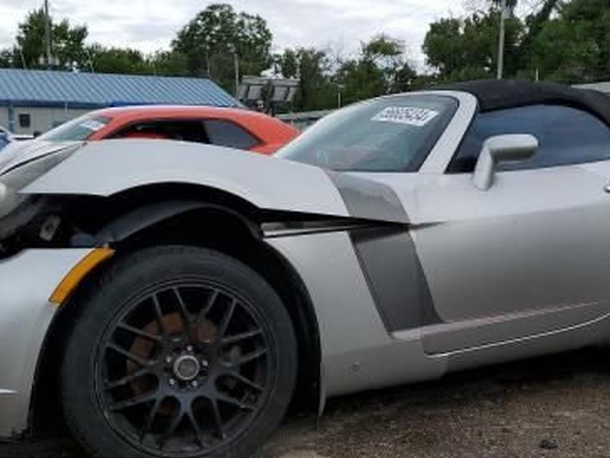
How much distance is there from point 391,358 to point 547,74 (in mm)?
41535

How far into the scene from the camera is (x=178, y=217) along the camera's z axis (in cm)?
289

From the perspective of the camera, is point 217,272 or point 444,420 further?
point 444,420

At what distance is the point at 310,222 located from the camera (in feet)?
9.92

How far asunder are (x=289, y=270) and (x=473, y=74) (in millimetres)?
46329

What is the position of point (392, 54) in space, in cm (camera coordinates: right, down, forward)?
(707, -1390, 7000)

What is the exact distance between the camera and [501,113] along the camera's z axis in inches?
145

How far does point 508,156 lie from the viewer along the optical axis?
3320 millimetres

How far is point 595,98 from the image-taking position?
403 centimetres

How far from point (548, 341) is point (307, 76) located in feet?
249

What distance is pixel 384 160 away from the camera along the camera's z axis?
3.52 metres

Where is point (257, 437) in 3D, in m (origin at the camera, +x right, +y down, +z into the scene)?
(-0.16, 0.71, 2.88)

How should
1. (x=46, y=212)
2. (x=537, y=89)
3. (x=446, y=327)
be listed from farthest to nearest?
(x=537, y=89) → (x=446, y=327) → (x=46, y=212)

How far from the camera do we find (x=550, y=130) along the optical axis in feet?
12.5

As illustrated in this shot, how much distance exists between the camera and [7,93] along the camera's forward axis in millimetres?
40610

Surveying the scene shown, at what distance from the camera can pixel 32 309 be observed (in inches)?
102

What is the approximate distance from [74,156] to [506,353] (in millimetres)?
1825

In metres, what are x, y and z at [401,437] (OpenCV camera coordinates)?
(0.37, 0.80, 3.25)

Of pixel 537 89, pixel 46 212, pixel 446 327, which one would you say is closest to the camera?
pixel 46 212

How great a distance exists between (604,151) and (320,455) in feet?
6.26

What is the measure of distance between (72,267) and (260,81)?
532 inches
